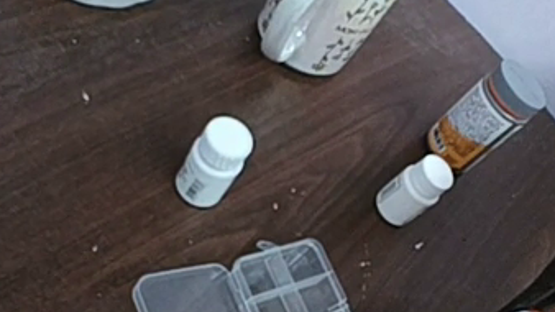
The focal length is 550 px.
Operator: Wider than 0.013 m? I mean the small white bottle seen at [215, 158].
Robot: yep
